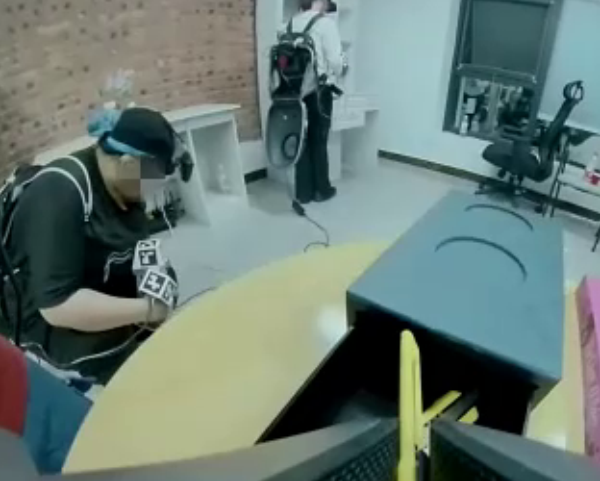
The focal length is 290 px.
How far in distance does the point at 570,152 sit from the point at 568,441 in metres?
2.39

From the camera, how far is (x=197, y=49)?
2127 millimetres

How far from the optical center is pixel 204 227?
2.17 m

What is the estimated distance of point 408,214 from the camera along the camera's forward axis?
2.04m

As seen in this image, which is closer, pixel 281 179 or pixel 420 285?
pixel 420 285

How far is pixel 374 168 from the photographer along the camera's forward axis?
302.7cm

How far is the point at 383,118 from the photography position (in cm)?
315.8

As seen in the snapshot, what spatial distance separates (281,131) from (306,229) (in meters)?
0.73

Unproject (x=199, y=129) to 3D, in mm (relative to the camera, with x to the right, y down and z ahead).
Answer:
(-766, -800, 2218)

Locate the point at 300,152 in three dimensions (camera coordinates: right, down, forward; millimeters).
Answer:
(-11, -609, 2085)

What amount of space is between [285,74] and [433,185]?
5.218 ft

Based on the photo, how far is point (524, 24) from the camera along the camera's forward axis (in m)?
1.83

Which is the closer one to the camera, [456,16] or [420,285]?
[420,285]

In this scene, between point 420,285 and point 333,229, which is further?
point 333,229

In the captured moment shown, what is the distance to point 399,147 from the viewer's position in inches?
124.72

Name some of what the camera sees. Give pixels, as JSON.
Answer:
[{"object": "slim yellow utility knife", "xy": [404, 433]}, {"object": "box", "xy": [318, 387]}]

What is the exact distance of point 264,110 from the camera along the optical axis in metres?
2.64

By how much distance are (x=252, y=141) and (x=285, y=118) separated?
2.465 ft
